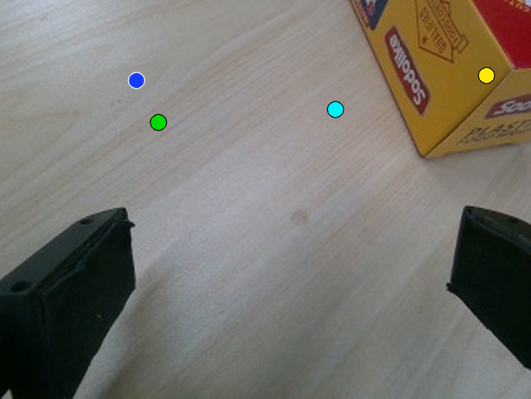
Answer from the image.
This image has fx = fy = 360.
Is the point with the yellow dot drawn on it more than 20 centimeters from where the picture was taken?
No
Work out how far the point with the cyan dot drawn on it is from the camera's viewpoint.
16.0 centimeters
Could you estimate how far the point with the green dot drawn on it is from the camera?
14.3 centimeters
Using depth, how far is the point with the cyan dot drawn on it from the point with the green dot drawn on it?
7.6 centimeters
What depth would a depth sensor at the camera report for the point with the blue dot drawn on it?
14.9 centimeters
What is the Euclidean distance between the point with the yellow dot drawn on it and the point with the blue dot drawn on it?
13.0 centimeters
